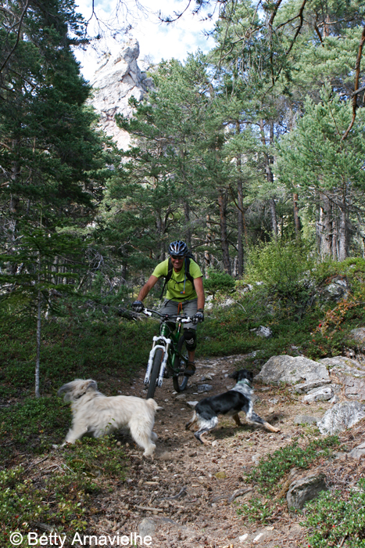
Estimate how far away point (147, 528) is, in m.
2.641
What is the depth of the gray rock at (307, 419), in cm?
435.9
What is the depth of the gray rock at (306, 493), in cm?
256.1
